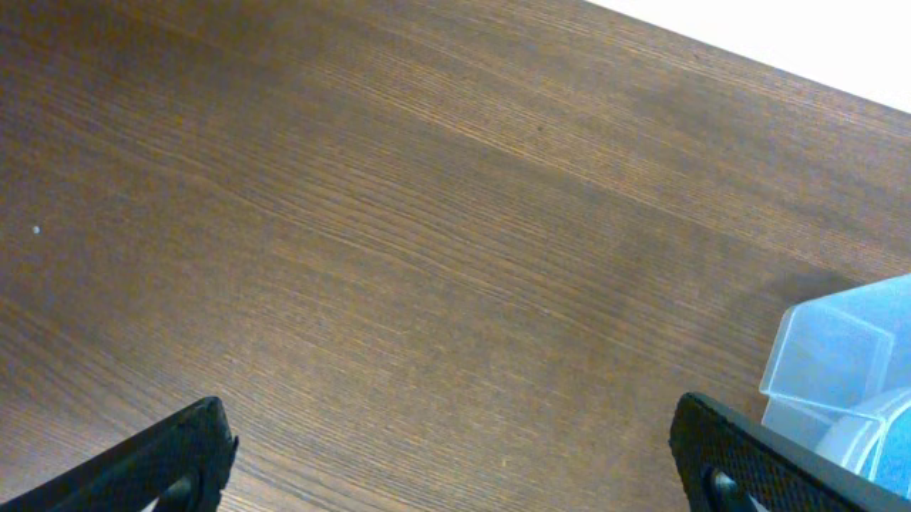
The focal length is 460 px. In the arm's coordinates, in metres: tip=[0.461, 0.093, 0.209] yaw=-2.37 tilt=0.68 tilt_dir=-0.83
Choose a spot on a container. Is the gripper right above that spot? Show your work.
Container: pixel (836, 379)
Going straight down, the gripper lands at: (446, 382)
Gap right in the picture: about 0.260 m
Gap up in the picture: about 0.002 m
Picture right, in the arm's axes = (cos(yaw), sin(yaw)) = (cos(-2.37), sin(-2.37)) = (-0.717, -0.697)
Picture up, in the arm's axes = (-sin(yaw), cos(yaw)) = (0.697, -0.717)
Move = gap right * picture right + gap up * picture up = 0.260 * (-0.717, -0.697) + 0.002 * (0.697, -0.717) = (-0.185, -0.183) m
Goal = tip + move = (0.461, 0.093) + (-0.185, -0.183) = (0.276, -0.090) m
Length of the move = sqrt((-0.185)^2 + (-0.183)^2) = 0.260 m
Lined up (within 0.02 m)? 0.260 >= 0.02, so no
